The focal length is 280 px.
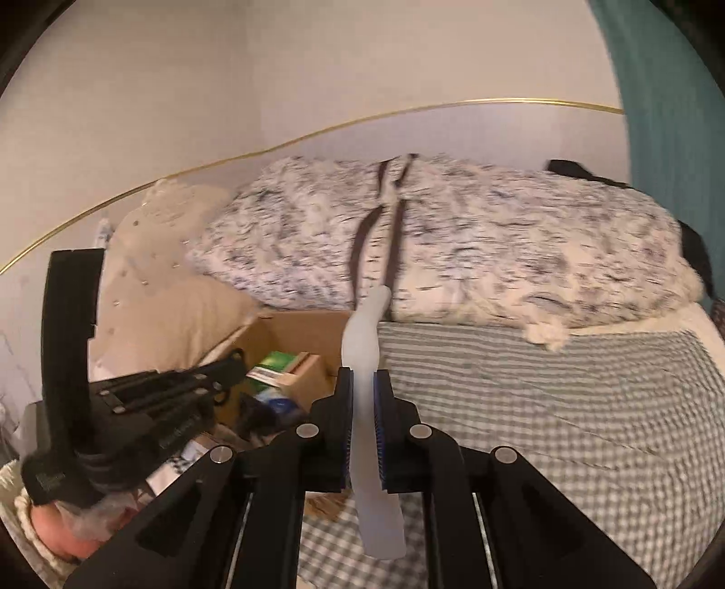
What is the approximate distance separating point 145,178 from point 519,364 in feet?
5.43

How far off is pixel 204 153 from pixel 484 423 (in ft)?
5.73

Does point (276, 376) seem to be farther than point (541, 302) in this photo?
No

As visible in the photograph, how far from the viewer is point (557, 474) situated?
0.24 meters

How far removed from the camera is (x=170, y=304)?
26.70 inches

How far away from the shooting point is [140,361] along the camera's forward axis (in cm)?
50.2

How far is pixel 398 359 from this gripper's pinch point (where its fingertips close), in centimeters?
40.7

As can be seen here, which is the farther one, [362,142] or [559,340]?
[362,142]

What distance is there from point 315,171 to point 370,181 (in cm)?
24.1

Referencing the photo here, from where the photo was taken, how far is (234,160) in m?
1.42

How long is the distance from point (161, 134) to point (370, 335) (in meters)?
1.64

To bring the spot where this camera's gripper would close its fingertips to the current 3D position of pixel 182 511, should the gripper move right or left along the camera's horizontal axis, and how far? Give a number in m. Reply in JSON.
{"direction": "left", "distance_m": 0.042}

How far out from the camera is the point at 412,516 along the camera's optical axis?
0.846 feet

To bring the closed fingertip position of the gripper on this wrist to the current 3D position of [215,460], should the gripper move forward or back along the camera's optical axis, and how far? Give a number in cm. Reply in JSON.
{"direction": "back", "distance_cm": 7.3}

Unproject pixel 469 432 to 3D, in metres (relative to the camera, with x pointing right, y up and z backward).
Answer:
(0.152, -0.183, -0.347)

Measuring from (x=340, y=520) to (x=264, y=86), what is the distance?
2106mm

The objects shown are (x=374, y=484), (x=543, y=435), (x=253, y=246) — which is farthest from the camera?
(x=253, y=246)

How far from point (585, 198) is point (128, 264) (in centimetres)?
166.8

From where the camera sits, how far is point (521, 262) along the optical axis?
0.51 metres

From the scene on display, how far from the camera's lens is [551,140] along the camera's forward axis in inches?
33.21

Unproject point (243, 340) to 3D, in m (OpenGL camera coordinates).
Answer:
(-0.203, -0.062, -0.443)

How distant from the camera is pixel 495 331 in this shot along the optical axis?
0.52 m

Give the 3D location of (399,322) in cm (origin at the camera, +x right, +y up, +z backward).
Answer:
(8.1, -4.0, -61.4)

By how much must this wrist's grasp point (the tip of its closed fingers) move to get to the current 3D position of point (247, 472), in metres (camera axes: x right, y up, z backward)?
(-0.031, -0.007, 0.071)

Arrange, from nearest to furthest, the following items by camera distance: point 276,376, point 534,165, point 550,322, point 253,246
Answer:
point 276,376
point 550,322
point 253,246
point 534,165

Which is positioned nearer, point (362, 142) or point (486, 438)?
point (486, 438)

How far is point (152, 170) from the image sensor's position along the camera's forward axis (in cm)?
100.6
